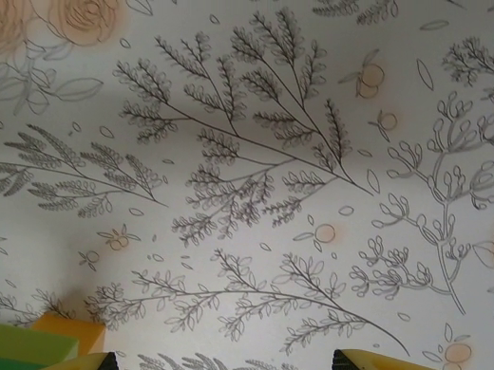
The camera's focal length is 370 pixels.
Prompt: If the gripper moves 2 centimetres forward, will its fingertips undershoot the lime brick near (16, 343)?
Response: yes

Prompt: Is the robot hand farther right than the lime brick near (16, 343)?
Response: yes

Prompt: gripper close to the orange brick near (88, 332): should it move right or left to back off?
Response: right

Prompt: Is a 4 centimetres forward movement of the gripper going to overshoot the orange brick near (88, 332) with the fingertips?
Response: no

